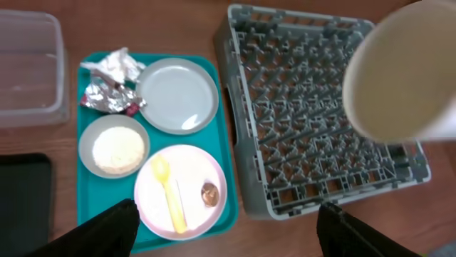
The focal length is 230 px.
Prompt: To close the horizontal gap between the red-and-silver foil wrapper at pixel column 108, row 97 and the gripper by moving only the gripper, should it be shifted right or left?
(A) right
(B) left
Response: (B)

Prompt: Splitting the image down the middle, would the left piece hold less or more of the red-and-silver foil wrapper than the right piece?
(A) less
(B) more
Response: (B)

